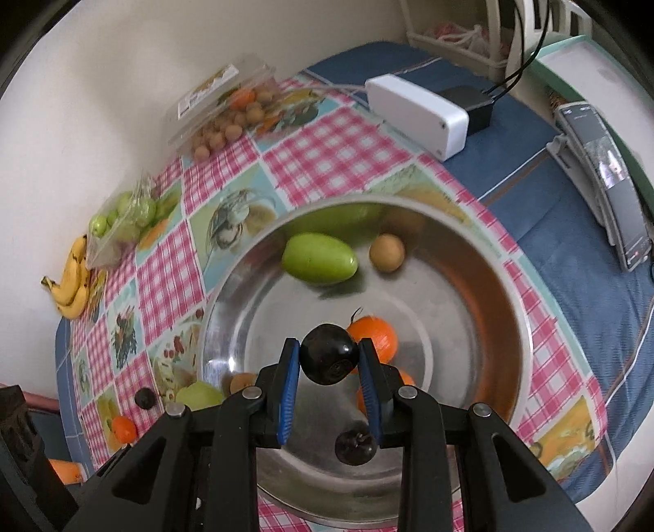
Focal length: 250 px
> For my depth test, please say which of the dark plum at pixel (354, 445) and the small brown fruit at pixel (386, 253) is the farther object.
The small brown fruit.
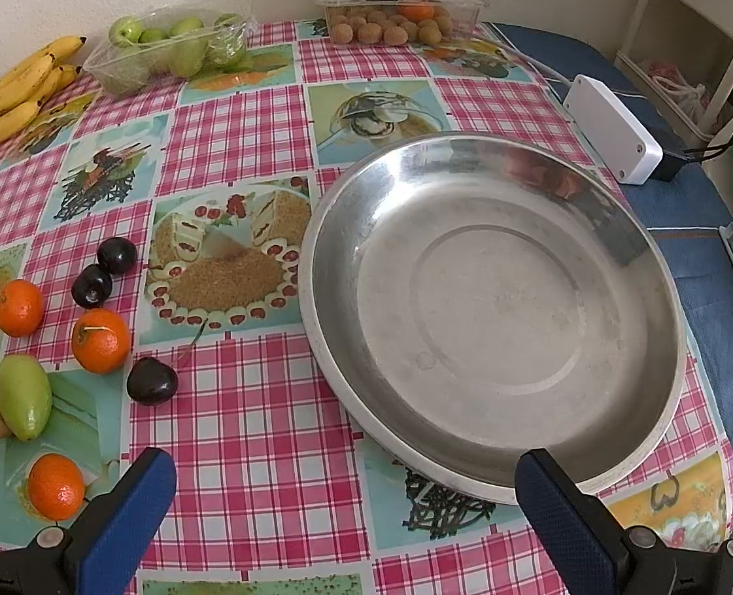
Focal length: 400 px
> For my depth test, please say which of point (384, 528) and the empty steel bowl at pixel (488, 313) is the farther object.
The empty steel bowl at pixel (488, 313).
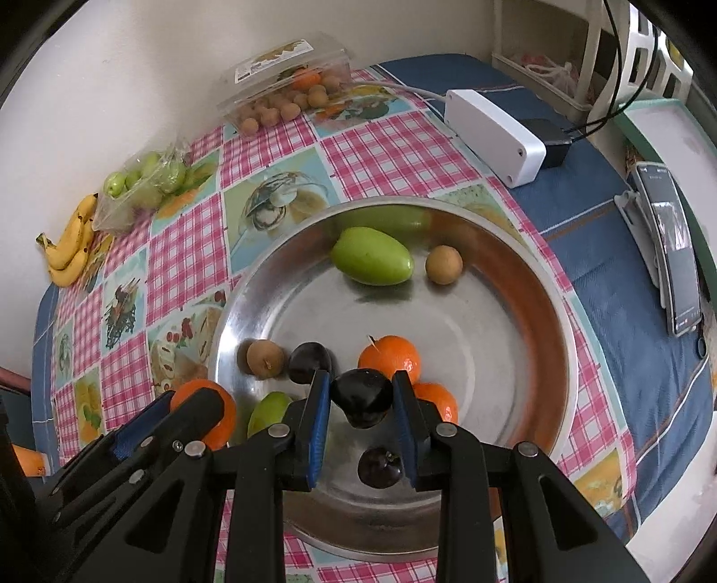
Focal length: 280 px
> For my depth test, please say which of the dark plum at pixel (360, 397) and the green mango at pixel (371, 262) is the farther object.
The green mango.
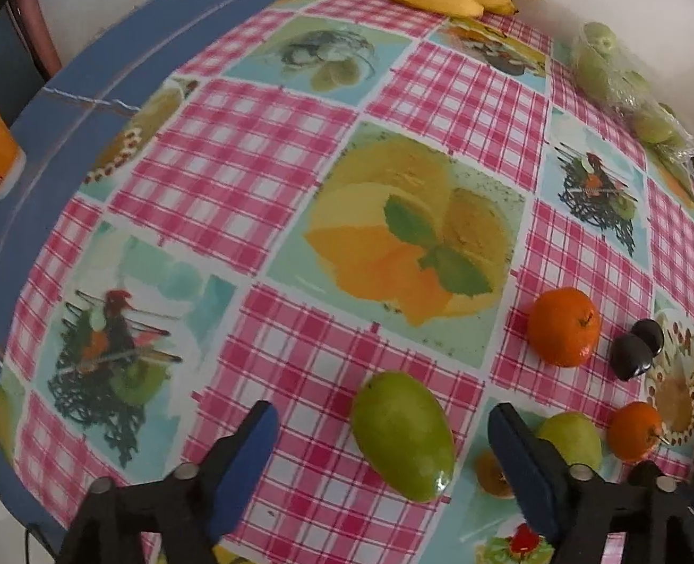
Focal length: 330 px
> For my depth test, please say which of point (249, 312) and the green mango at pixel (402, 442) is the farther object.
Point (249, 312).
